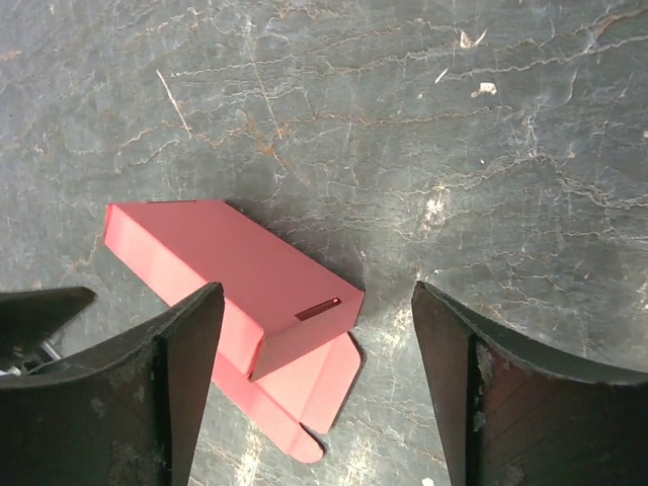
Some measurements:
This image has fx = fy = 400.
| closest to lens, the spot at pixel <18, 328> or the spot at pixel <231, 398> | the spot at pixel <18, 328> |
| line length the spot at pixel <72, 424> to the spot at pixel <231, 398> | 250 mm |
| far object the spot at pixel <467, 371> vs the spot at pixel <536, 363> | the spot at pixel <467, 371> |
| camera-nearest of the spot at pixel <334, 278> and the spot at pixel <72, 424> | the spot at pixel <72, 424> |
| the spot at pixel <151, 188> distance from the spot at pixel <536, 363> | 323 mm |
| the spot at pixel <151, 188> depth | 331 mm |
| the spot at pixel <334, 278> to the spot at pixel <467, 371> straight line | 130 mm |
